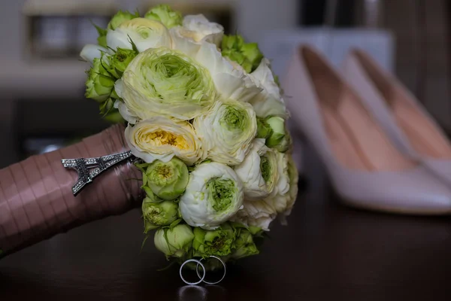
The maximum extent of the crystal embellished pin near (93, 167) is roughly 5.3 cm.
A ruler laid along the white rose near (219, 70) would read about 8.1 cm.
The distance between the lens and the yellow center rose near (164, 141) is 73.9 cm.
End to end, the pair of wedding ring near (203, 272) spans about 3.6 cm.
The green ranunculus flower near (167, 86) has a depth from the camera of 72.9 cm.
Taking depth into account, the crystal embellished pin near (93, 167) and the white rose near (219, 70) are 12.9 cm apart.
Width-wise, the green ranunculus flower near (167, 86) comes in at 7.2 cm.
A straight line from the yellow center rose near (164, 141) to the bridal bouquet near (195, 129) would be 2.6 cm long.
